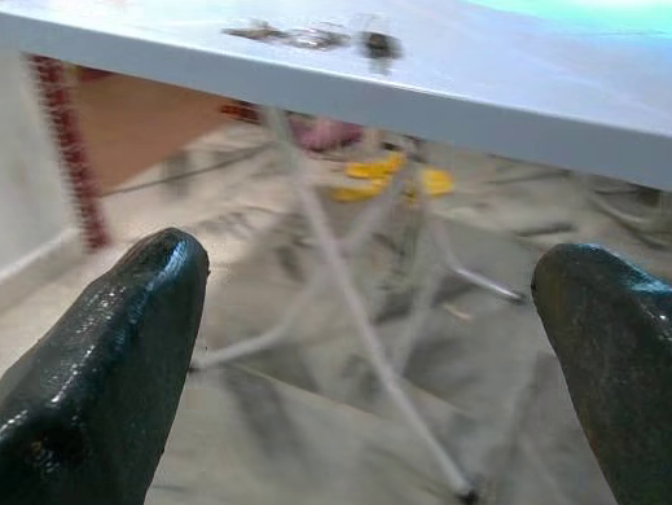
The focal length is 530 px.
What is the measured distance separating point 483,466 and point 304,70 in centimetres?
79.5

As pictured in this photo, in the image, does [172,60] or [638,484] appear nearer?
[638,484]

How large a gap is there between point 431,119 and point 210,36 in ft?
0.773

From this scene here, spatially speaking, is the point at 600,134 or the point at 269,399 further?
the point at 269,399

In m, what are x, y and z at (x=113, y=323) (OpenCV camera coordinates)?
(-0.029, 0.009, 0.068)

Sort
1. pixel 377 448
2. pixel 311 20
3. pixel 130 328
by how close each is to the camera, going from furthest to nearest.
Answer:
1. pixel 377 448
2. pixel 311 20
3. pixel 130 328

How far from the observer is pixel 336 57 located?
462 mm

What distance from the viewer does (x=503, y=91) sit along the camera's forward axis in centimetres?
42.2

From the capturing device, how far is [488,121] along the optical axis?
0.413m

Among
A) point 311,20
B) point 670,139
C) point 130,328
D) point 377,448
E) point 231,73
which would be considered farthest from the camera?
point 377,448

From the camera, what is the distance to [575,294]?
9.0 cm

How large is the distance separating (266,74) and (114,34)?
17.2 centimetres

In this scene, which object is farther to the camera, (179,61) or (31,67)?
(31,67)

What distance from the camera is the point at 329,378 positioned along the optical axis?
1.080 m

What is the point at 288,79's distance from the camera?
45.4 centimetres

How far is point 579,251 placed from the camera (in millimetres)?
92

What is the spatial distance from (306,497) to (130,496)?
90.1 centimetres

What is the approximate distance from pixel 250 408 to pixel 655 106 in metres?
0.844

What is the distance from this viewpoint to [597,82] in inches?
17.80

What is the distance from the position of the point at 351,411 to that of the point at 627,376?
0.992 meters

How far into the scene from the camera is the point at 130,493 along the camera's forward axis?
0.071 meters

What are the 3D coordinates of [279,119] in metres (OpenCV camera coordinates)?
(-0.080, -0.184, 0.724)

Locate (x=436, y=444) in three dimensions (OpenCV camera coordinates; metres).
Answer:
(0.173, 0.331, 0.910)
